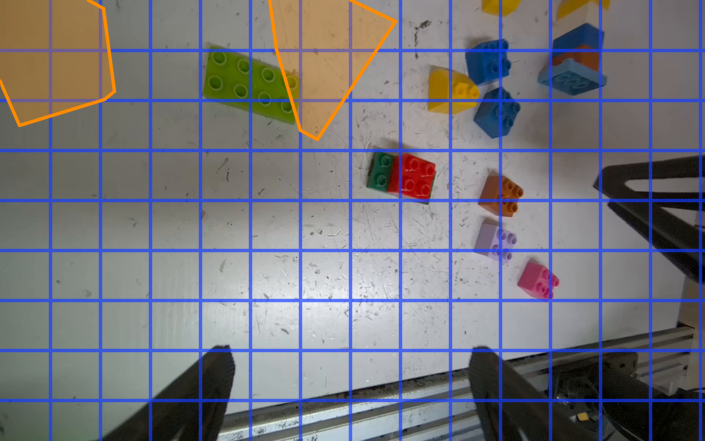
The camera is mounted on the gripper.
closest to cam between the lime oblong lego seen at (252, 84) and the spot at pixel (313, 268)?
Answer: the lime oblong lego seen at (252, 84)
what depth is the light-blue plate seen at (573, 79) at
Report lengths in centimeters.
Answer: 27 centimeters
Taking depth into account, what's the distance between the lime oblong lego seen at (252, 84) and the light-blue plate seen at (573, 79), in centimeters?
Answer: 33 centimeters
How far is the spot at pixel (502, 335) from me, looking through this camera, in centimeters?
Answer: 30 centimeters
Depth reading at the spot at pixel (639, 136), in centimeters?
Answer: 35 centimeters
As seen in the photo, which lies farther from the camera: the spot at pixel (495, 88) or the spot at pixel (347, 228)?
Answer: the spot at pixel (495, 88)
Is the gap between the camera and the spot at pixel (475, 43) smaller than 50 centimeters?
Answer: yes
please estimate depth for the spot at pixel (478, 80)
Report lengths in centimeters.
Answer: 24 centimeters
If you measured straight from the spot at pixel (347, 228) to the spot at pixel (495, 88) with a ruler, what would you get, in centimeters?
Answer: 21 centimeters
